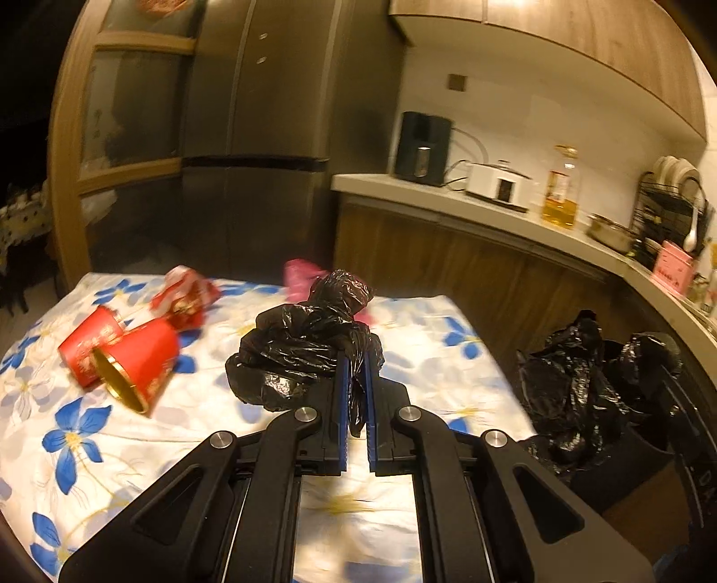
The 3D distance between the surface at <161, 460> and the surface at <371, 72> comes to 116.4cm.
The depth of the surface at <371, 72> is 78.6cm.
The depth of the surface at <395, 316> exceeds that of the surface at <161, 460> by 29.1cm.
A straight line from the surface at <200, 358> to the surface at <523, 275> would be 82.3cm long.
